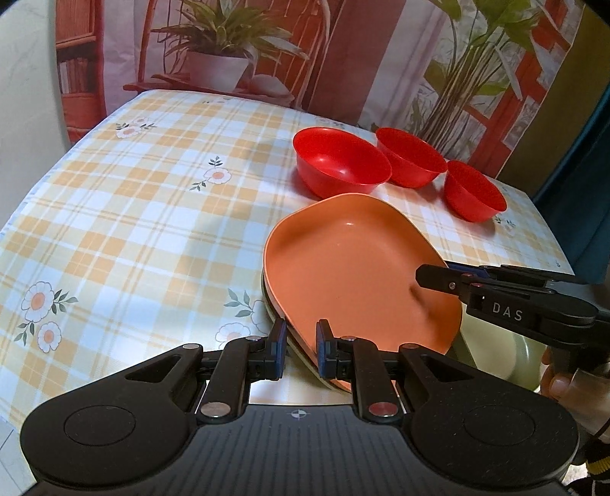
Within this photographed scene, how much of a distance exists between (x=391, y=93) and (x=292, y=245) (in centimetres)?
45.0

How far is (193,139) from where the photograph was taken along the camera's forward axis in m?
0.323

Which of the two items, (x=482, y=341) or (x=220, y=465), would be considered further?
(x=482, y=341)

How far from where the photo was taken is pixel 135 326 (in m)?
0.173

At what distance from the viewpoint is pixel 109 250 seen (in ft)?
0.665

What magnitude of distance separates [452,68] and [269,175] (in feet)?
1.421

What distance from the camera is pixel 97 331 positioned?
16.2cm

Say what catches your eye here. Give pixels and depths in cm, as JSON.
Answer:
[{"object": "checked floral tablecloth", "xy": [144, 214], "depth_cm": 23.4}]

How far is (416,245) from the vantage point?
0.221 meters

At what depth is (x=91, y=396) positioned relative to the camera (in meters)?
0.053

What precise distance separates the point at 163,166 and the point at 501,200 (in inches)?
17.53

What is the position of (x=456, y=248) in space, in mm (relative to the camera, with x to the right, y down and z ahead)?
(182, -11, 304)

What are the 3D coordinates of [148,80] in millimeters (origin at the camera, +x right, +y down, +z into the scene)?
(-339, -395, 482)

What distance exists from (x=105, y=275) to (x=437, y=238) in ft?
1.102

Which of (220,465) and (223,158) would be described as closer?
(220,465)

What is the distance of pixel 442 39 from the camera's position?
363 millimetres

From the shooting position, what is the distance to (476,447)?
0.041m

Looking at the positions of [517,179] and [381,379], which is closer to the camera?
[381,379]
